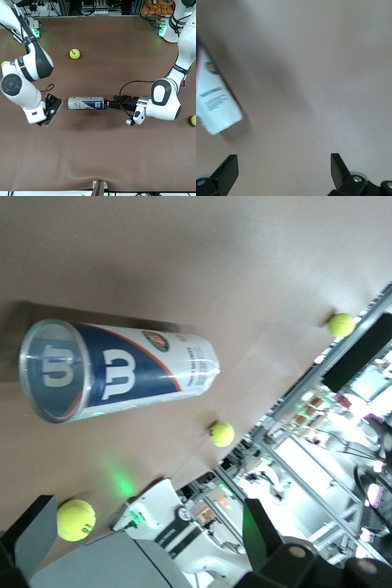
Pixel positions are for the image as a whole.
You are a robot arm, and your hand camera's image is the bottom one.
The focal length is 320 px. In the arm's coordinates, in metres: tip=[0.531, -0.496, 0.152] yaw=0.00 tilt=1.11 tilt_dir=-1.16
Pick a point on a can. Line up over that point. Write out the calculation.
Can: at (118, 370)
Spot straight below the gripper: (23, 347)
Offset right in the image ≈ 0.046 m
Offset up in the image ≈ -0.021 m
Image right, in the arm's axes = (cos(yaw), sin(yaw)) = (cos(0.00), sin(0.00)) = (1.000, 0.000)
Image up, in the arm's axes = (-sin(yaw), cos(yaw)) = (0.000, 1.000)
Move = offset right * image right + offset up * image up = 0.046 * (1.000, 0.000) + (-0.021) * (0.000, 1.000) = (0.046, -0.021) m
Goal = tip + move = (0.531, -0.496) + (0.046, -0.021) = (0.577, -0.517) m
Length of the move = sqrt(0.046^2 + (-0.021)^2) = 0.051 m
Lined up before the move (within 0.02 m)? 0.051 >= 0.02, so no
